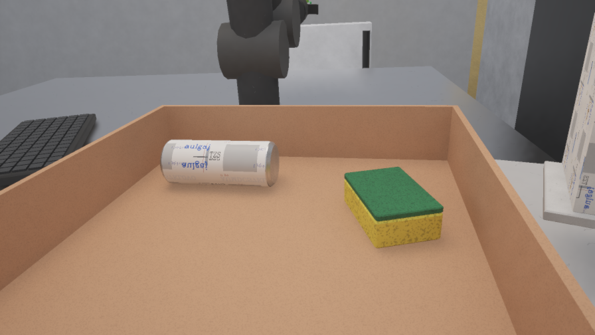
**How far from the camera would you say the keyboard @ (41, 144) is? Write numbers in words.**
sixty-four centimetres

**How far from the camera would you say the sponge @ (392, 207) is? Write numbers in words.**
thirty-six centimetres

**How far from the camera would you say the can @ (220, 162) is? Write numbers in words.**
forty-seven centimetres

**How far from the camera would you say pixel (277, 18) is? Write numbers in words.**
sixty-four centimetres

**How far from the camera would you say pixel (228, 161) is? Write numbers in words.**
forty-seven centimetres

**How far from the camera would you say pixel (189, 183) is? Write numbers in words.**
fifty centimetres

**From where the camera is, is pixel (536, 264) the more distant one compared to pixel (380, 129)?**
nope

